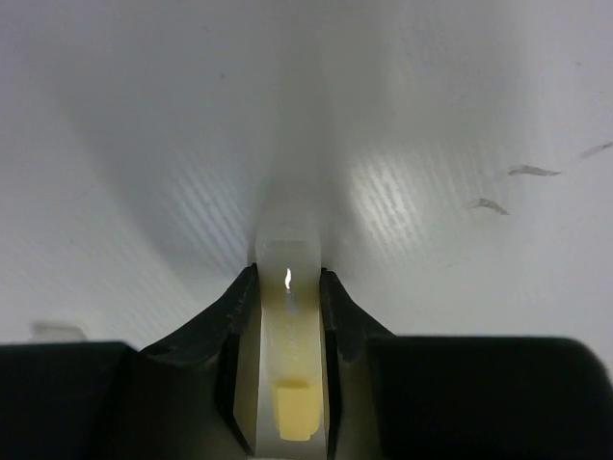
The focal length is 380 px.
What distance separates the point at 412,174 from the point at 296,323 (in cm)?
7.4

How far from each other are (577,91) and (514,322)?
0.096 metres

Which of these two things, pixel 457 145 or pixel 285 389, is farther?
pixel 285 389

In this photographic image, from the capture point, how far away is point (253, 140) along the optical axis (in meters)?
0.121

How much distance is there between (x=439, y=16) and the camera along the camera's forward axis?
0.335ft

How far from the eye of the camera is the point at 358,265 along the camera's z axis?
14.6cm

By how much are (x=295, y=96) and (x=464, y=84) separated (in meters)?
0.050

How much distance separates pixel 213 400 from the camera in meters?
0.066

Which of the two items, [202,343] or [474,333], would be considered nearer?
[202,343]

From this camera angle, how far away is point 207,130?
0.119 meters

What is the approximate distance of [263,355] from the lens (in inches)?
6.60

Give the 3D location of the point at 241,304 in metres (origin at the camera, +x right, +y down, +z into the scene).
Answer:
(-0.018, 0.020, 0.104)

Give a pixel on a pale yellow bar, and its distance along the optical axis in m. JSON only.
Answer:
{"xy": [291, 399], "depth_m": 0.167}

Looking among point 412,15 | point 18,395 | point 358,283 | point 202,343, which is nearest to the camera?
point 18,395

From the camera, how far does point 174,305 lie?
158 mm

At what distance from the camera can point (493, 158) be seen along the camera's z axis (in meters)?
0.123

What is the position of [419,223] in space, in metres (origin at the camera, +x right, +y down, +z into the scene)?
(0.041, -0.002, 0.136)

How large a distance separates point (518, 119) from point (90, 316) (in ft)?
0.593
